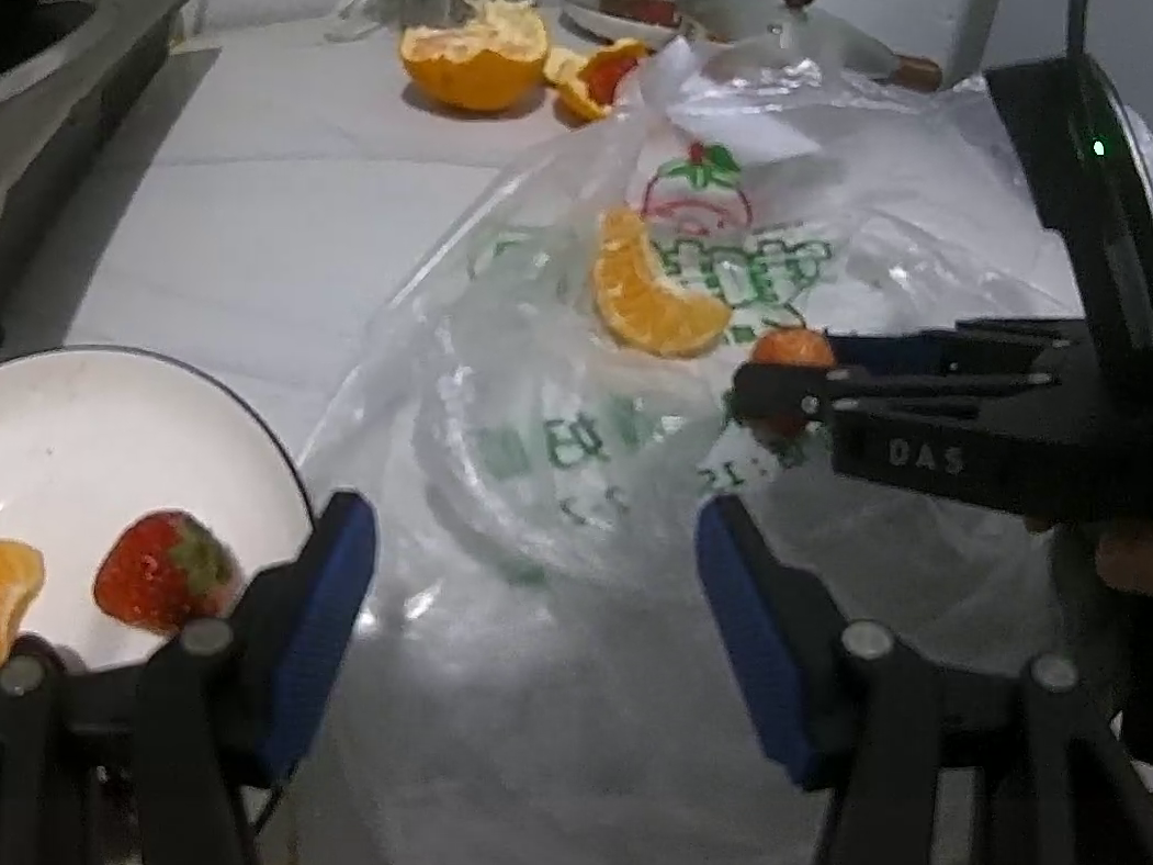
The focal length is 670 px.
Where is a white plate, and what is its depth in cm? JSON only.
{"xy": [51, 451], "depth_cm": 18.3}
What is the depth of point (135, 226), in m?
0.298
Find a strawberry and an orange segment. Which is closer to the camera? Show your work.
Strawberry: pixel (166, 570), depth ≈ 13.6 cm
Orange segment: pixel (666, 322), depth ≈ 24.8 cm
Comparison: 13.6 < 24.8
Closer: strawberry
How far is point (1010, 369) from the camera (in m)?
0.179
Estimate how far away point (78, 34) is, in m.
0.275
